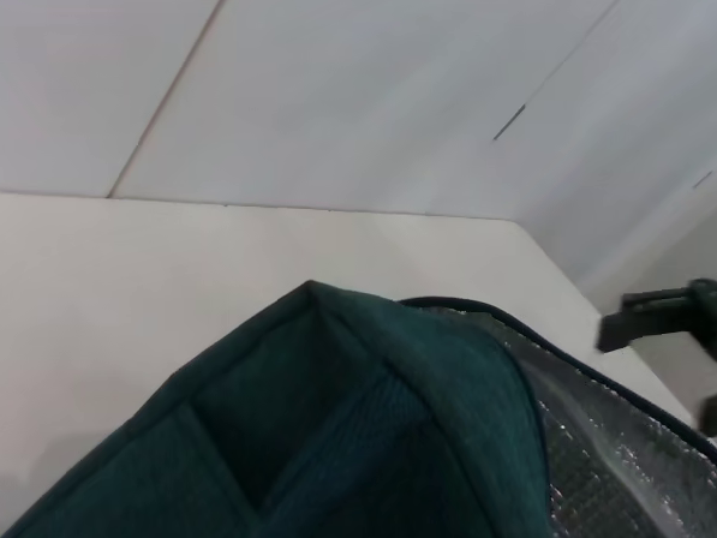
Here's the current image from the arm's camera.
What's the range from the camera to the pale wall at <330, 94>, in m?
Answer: Around 0.521 meters
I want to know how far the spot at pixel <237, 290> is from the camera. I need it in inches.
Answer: Around 19.6 inches
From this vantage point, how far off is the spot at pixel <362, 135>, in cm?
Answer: Around 58.5 centimeters
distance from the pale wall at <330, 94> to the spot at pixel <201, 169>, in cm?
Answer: Around 10.6 centimeters
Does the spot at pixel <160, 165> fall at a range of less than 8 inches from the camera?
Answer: No
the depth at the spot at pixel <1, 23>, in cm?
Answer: Around 34.1 centimeters
